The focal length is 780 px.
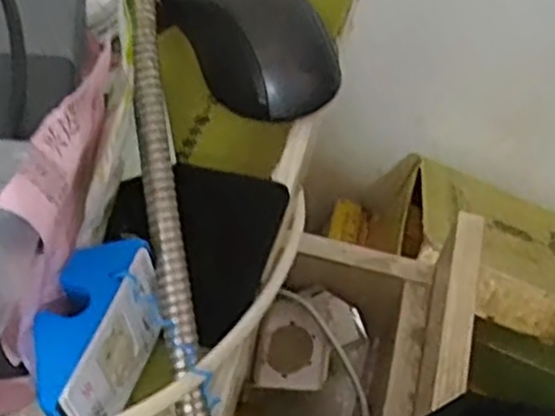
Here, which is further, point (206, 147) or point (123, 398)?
point (206, 147)

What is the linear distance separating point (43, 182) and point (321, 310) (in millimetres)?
293

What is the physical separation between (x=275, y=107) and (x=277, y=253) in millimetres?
78

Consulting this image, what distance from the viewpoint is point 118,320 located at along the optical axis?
240mm

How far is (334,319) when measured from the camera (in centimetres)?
48.2

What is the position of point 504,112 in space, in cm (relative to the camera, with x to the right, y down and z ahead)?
(20.2, -8.5, 70.8)

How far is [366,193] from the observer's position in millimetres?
825

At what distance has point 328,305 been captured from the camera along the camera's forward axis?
1.594 feet

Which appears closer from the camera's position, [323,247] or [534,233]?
[323,247]

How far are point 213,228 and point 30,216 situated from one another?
104mm

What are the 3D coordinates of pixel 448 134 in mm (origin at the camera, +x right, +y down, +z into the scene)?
(163, -70, 754)

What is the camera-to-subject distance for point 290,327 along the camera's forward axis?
49.2 centimetres

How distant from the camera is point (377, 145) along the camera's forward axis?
0.792 meters

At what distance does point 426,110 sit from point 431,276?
298 mm

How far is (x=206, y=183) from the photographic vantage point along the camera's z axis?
319mm

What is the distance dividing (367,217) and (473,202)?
0.146m

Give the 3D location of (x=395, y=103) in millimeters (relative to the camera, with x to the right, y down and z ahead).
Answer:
(112, -100, 754)

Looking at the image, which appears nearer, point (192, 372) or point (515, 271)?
point (192, 372)

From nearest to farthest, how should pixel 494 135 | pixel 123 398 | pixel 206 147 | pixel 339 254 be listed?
1. pixel 123 398
2. pixel 206 147
3. pixel 339 254
4. pixel 494 135

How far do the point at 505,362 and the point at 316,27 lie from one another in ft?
1.456

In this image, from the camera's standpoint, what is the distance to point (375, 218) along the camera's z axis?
2.723 feet

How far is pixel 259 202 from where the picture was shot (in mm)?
317

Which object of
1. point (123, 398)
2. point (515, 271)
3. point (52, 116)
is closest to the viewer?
point (52, 116)
